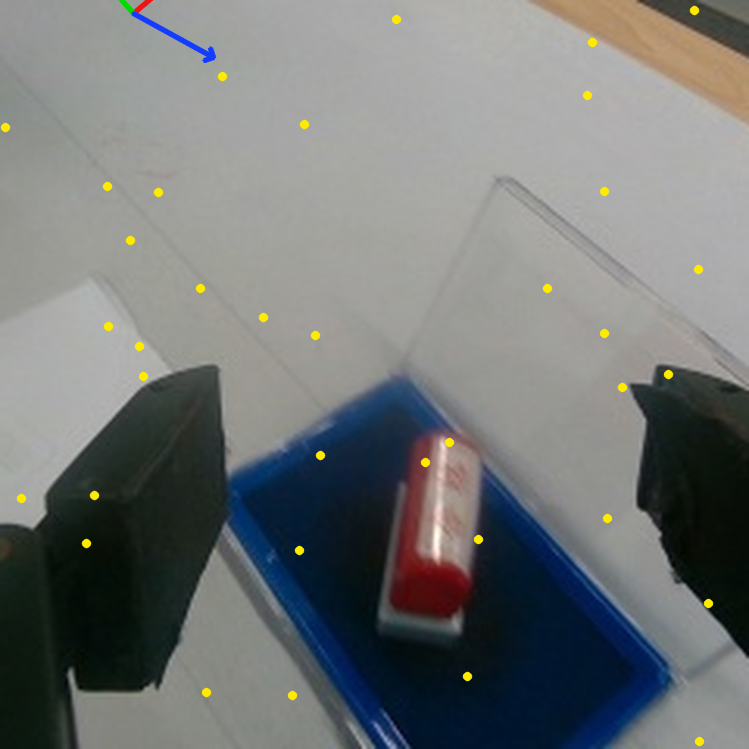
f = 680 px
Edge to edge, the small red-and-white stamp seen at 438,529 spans 2.2 centimetres.
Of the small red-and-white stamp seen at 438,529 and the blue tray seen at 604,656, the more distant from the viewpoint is the blue tray.
